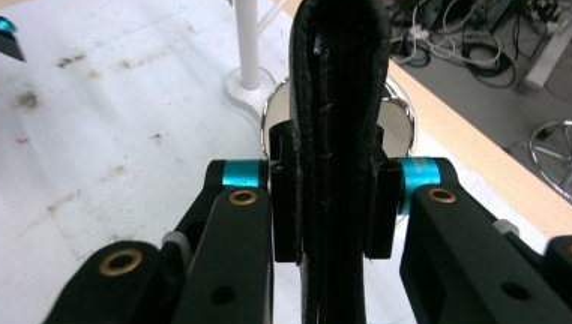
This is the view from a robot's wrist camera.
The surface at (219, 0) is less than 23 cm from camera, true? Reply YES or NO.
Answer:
NO
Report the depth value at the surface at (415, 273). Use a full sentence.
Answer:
From the viewpoint of this photo, the surface at (415, 273) is 7.6 cm away.
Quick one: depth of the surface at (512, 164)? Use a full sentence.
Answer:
The range from the camera to the surface at (512, 164) is 38.6 cm.
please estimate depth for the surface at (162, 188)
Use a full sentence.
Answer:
From the viewpoint of this photo, the surface at (162, 188) is 33.0 cm away.
